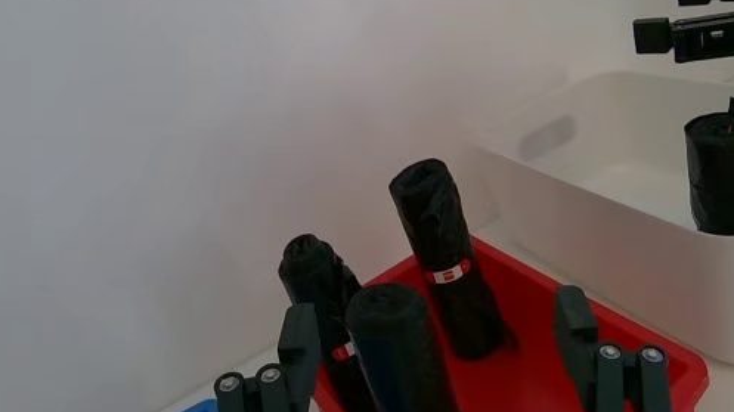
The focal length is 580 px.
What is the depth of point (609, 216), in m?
0.42
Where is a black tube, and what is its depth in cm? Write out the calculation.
Location: (390, 327)
Edges: (365, 375), (439, 351)
Apparent size = √((439 - 365)² + (375 - 351)²) = 78 px
True size ≈ 3.8 cm
Distance = focal length × true size / apparent size = 580 × 3.8 / 78 = 28.3 cm
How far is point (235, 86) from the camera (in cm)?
48.8
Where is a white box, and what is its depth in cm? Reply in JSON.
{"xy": [584, 169], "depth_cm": 62.8}
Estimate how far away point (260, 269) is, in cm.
52.1
